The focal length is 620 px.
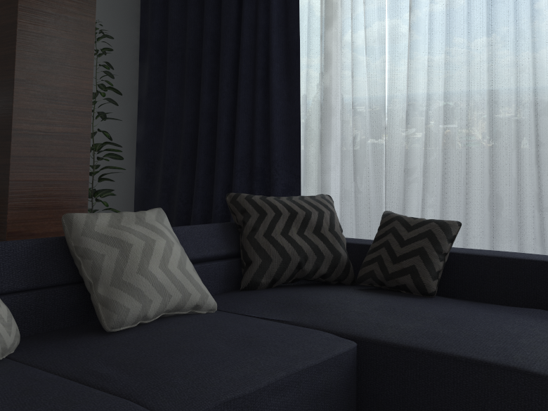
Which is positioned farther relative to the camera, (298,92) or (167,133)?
(167,133)

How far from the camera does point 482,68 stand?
3.37m

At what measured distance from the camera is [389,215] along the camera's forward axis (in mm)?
2999

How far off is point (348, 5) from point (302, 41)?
409 mm

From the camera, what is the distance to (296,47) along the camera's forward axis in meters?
4.03

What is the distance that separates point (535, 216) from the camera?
322 cm

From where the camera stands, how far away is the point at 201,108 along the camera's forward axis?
4501 mm

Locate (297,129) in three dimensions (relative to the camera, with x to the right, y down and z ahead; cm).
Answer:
(15, -50, 405)

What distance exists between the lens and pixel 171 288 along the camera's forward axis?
7.49 feet

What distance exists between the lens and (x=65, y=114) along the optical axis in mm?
3326

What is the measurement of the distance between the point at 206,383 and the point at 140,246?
0.72 meters

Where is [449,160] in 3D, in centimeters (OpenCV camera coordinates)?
(99, -25, 345)

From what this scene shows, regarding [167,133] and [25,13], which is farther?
[167,133]

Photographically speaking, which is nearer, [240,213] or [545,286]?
[545,286]

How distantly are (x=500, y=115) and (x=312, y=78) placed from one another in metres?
1.29

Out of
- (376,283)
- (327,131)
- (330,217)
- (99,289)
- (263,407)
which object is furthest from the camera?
(327,131)

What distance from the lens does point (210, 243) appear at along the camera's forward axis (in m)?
2.88

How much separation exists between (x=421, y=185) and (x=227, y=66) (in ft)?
5.43

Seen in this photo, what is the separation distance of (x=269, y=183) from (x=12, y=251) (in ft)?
7.60

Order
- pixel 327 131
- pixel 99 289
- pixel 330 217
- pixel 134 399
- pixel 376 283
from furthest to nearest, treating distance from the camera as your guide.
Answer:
pixel 327 131, pixel 330 217, pixel 376 283, pixel 99 289, pixel 134 399

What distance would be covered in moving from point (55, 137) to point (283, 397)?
82.6 inches

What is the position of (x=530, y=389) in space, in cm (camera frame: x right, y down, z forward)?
(73, 52, 182)

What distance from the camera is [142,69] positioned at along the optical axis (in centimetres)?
497
